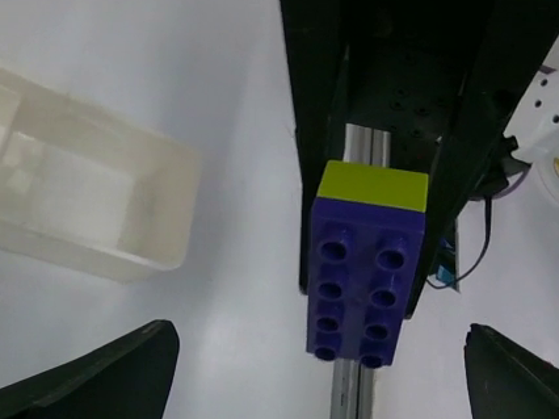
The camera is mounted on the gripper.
Prompt: Should the yellow-green lego at (347, 181) go down or up in the frame in order to reach the purple-blue lego at (364, 244)?
Response: Down.

Prompt: is the purple-blue lego at (364, 244) too wide for a gripper opening of 1.9 centimetres? Reply YES or NO.
Response: YES.

